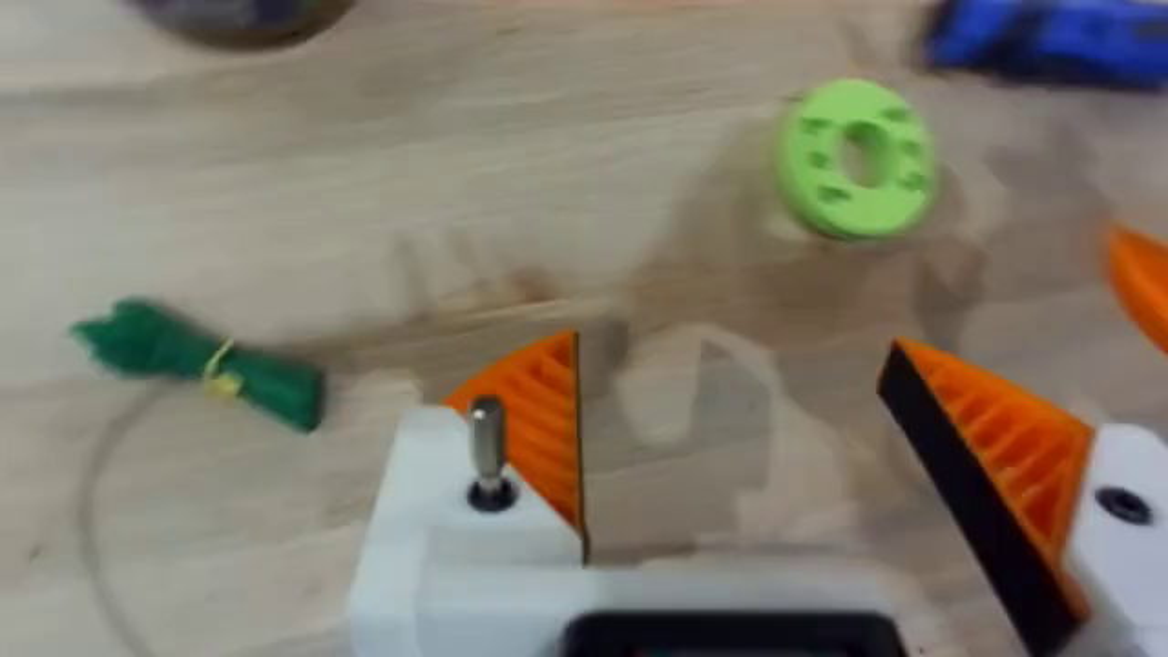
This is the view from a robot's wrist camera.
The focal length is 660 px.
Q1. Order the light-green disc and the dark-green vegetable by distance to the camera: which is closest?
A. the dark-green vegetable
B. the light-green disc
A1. A.

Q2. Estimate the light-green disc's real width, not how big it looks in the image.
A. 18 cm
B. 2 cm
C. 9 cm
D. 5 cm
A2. C.

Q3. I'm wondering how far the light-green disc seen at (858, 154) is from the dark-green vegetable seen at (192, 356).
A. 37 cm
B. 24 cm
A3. A.

